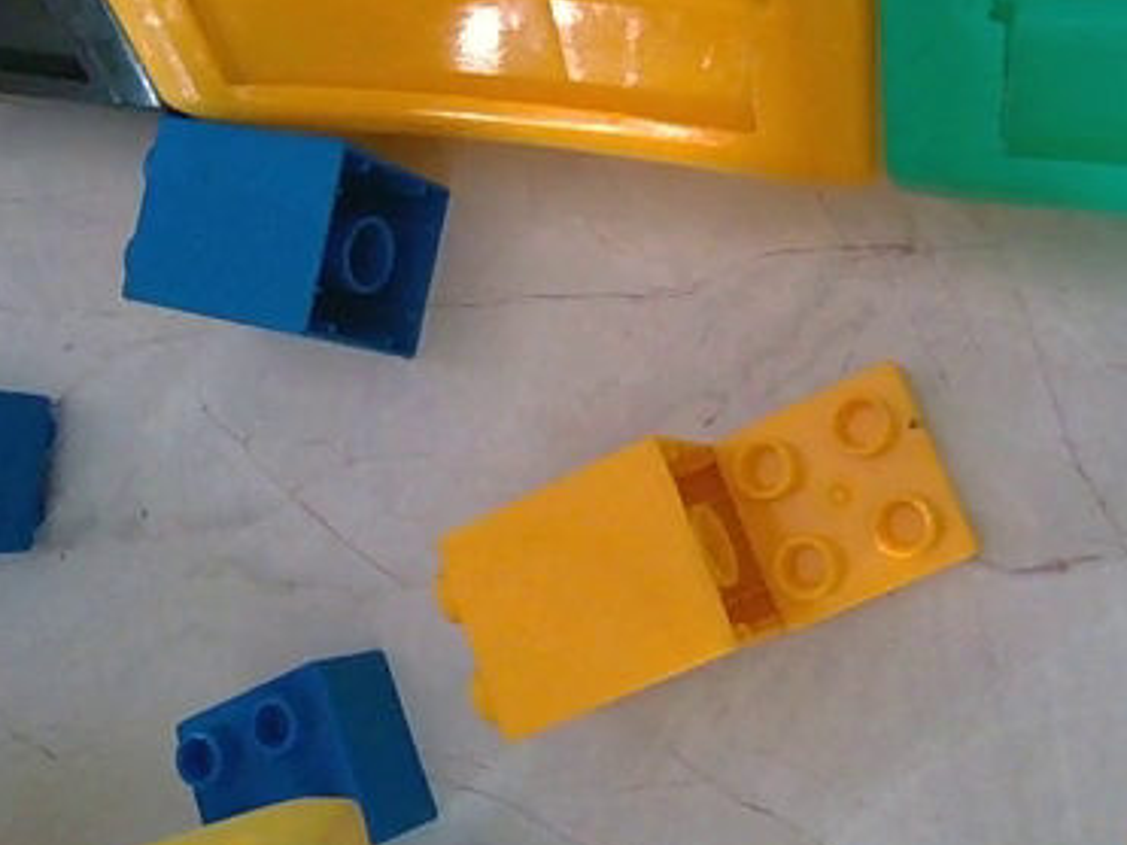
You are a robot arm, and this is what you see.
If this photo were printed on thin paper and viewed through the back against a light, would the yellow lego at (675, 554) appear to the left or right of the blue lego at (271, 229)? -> left
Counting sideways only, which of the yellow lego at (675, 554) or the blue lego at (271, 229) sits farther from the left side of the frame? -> the yellow lego
